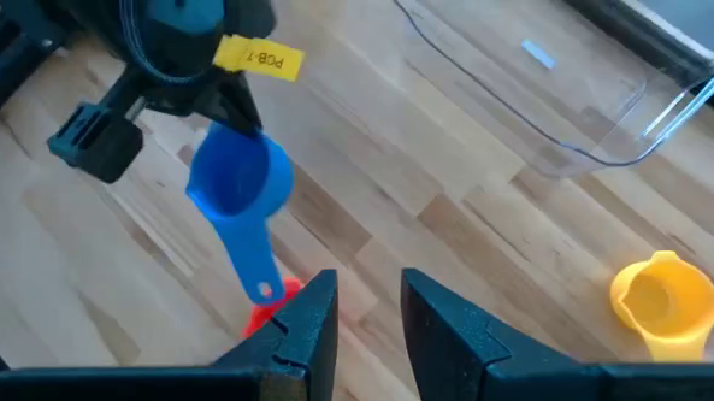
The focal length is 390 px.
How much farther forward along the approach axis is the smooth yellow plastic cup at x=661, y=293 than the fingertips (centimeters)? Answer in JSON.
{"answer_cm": 22.4}
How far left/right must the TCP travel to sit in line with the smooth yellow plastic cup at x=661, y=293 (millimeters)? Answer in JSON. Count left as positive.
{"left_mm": -297}
